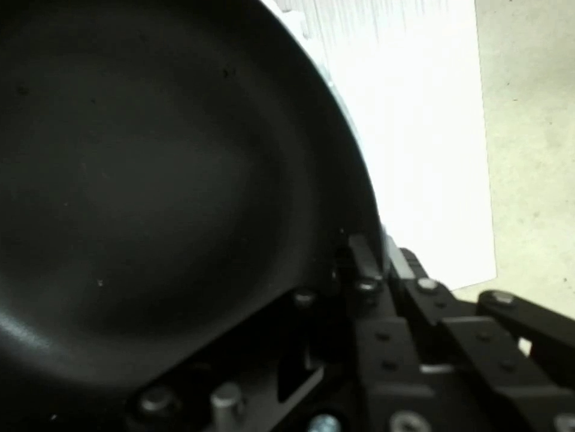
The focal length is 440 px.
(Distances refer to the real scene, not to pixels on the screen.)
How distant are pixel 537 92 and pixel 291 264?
4.150ft

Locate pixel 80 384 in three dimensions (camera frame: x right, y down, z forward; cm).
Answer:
(-9.6, 7.8, 20.4)

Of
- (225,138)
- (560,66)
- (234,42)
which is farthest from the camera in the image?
(560,66)

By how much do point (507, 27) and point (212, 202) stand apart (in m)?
1.20

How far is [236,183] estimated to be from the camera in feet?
0.65

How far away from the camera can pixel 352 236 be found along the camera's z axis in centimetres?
16.9

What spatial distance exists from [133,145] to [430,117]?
15.9 centimetres

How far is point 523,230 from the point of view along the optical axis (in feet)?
4.44

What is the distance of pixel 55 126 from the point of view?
0.19m

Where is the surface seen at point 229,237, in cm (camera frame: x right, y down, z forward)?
(-2.7, 1.0, 20.5)

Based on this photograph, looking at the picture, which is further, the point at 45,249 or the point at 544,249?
the point at 544,249

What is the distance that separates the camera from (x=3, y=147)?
19.0 cm

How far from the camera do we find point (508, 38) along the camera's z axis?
1140 millimetres

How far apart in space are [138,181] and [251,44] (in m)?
0.08

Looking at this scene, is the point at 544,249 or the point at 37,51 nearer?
the point at 37,51

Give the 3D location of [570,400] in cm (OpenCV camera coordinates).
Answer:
(5.0, 3.3, 7.8)

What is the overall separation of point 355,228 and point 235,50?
0.08 m

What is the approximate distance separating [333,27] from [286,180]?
0.10 m

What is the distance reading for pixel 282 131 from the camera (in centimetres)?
17.5

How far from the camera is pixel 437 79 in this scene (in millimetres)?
239

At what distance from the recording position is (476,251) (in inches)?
11.01

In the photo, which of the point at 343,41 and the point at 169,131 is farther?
the point at 343,41

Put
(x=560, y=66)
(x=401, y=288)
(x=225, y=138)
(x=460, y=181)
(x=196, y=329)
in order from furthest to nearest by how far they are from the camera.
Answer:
(x=560, y=66), (x=460, y=181), (x=196, y=329), (x=225, y=138), (x=401, y=288)
